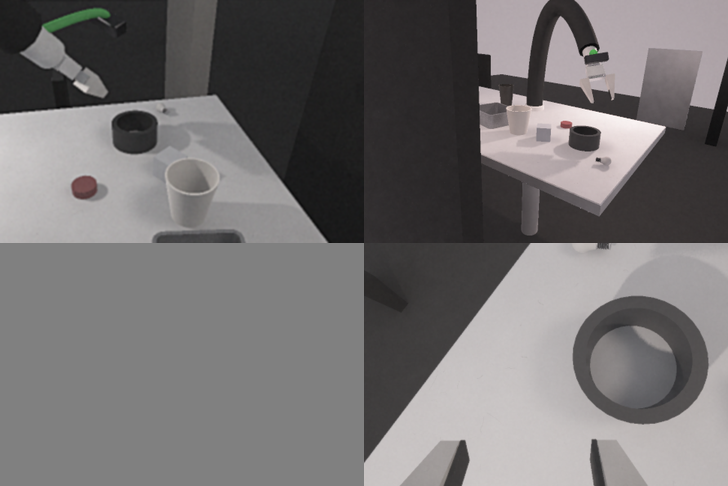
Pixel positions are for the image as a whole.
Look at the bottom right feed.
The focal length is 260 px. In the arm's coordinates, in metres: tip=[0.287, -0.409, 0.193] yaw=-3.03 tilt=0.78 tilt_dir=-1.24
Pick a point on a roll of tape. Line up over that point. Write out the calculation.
Roll of tape: pixel (667, 328)
Where the gripper would land if it went straight down: (572, 427)
Error right in the image ≈ 0.085 m
Error up in the image ≈ 0.079 m
Image right, in the arm's axes = (cos(yaw), sin(yaw)) = (cos(-3.03), sin(-3.03)) = (-0.994, -0.111)
Image up, in the arm's axes = (-sin(yaw), cos(yaw)) = (0.111, -0.994)
Move = error right · image right + error up · image up = 0.085 · (-0.994, -0.111) + 0.079 · (0.111, -0.994) = (-0.076, -0.088) m
Goal = tip + move = (0.287, -0.409) + (-0.076, -0.088) = (0.211, -0.497) m
Length of the move = √((-0.076)² + (-0.088)²) = 0.116 m
Lined up to begin with (within 0.02 m)? 0.116 ≥ 0.02, so no
